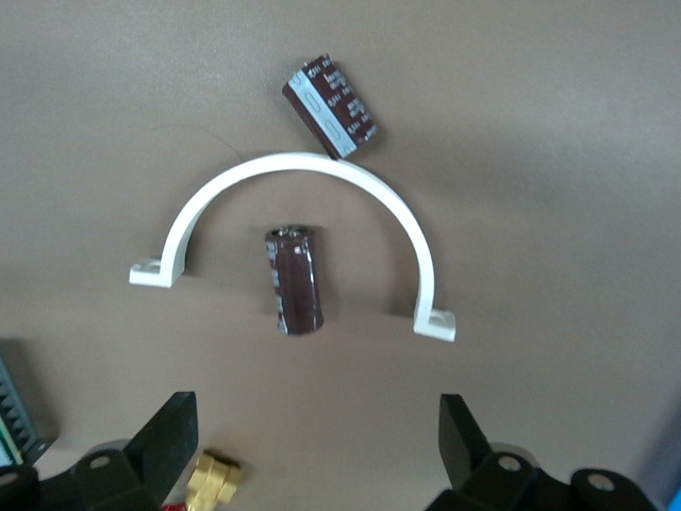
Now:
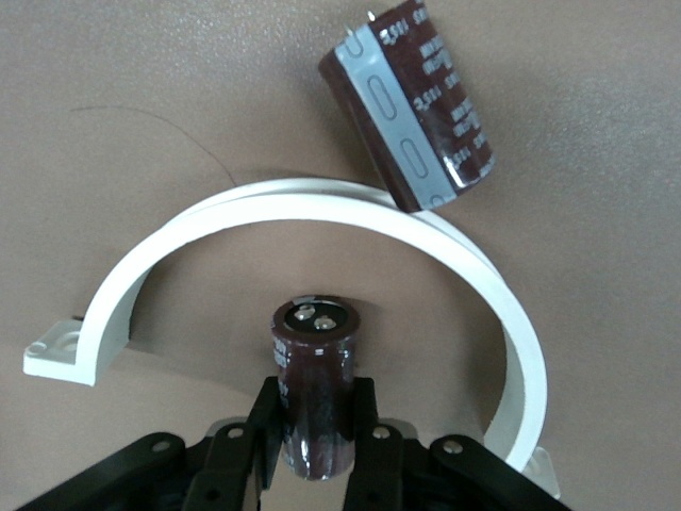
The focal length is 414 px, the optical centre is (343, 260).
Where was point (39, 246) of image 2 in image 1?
[131, 212]
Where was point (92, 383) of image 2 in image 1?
[169, 286]
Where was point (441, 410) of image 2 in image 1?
[384, 296]
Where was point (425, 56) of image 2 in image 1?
[330, 81]
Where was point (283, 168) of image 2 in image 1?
[270, 149]
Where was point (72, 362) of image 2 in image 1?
[158, 273]
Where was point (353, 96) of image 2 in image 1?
[299, 103]
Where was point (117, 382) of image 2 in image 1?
[177, 301]
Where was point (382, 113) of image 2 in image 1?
[314, 109]
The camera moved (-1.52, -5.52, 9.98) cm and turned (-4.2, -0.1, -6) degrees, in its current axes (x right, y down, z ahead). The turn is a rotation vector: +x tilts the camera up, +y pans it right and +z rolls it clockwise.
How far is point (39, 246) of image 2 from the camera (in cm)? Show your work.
Match in image 1: (131, 212)
Lens distortion: small
With the camera's turn undone = (131, 212) rotated by (4.2, 0.1, 6) degrees = (137, 159)
Shift in x = 137 - 39 = 98 px
Pixels from centre = 137 - 343 = -206 px
Depth = (focal length * move right - pixels from centre * move ahead) / shift = (414 * (-1.52) - (-206) * 9.98) / 98 = (-629.28 - (-2055.88)) / 98 = 1426.6 / 98 = 14.6 cm
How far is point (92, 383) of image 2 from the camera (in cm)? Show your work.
Match in image 1: (169, 286)
Lens distortion: small
With the camera's turn undone = (169, 286) rotated by (4.2, 0.1, 6) degrees = (170, 237)
Shift in y = 237 - 383 = -146 px
Pixels from centre = 237 - 260 = -23 px
Depth = (focal length * move down - pixels from centre * move ahead) / shift = (414 * (-5.52) - (-23) * 9.98) / (-146) = (-2285.28 - (-229.54)) / (-146) = -2055.74 / (-146) = 14.1 cm
